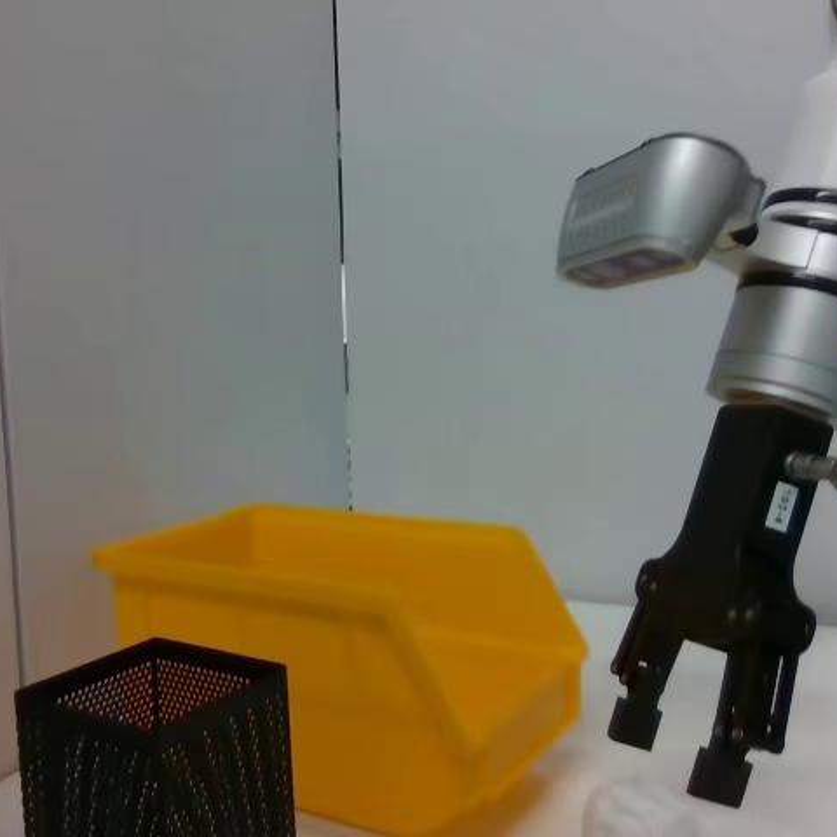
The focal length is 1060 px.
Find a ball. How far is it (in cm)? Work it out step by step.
Location: (637, 813)
Edge pixels: (586, 806), (686, 806)
Apparent size = 686 − 586 = 100 px
True size ≈ 3.9 cm
Depth = focal length × true size / apparent size = 1060 × 3.9 / 100 = 41.3 cm
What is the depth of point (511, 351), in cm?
87.2
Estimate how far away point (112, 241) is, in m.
0.64
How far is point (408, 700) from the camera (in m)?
0.46
